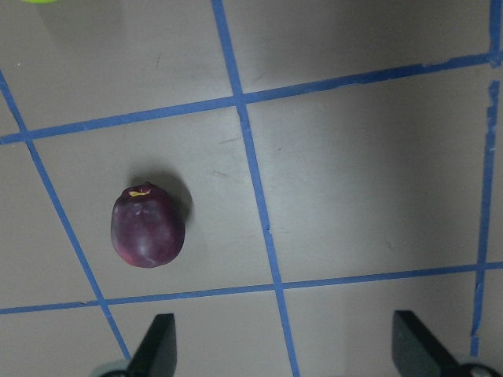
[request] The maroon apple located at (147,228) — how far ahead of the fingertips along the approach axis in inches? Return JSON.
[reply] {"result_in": 8.1}
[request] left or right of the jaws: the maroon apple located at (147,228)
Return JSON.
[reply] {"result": "left"}
